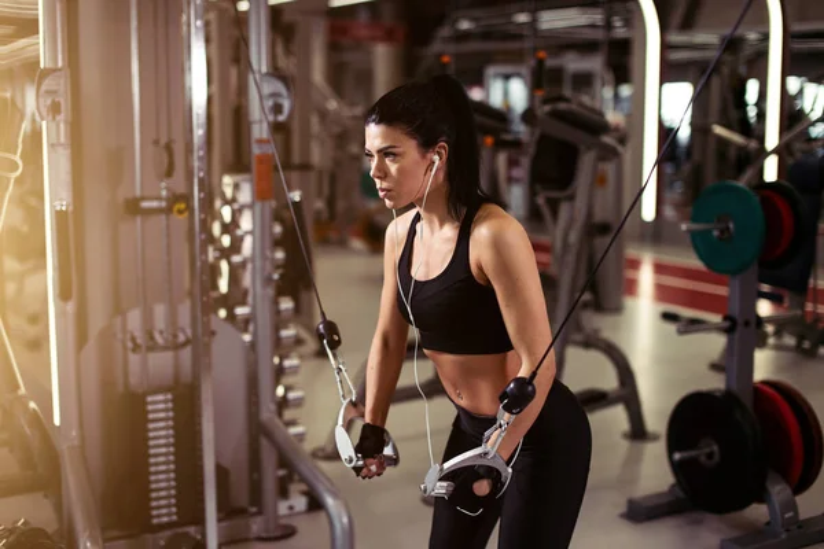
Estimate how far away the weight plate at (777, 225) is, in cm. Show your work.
Edges: (775, 181), (781, 267)
Physical size ≈ 29.9 cm
Size in pixels = √((781 − 775)² + (267 − 181)²) = 86 px
Focal length ≈ 980 px
Distance from the camera = focal length × physical size ÷ size in pixels = 980 × 29.9 ÷ 86 = 340.7 cm
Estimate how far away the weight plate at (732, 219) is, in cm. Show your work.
Edges: (726, 180), (726, 275)
Physical size ≈ 32.4 cm
Size in pixels = 275 − 180 = 95 px
Distance from the camera = focal length × physical size ÷ size in pixels = 980 × 32.4 ÷ 95 = 334.2 cm
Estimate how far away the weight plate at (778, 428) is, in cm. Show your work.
Edges: (761, 382), (792, 488)
Physical size ≈ 37.9 cm
Size in pixels = √((792 − 761)² + (488 − 382)²) = 110 px
Distance from the camera = focal length × physical size ÷ size in pixels = 980 × 37.9 ÷ 110 = 337.7 cm
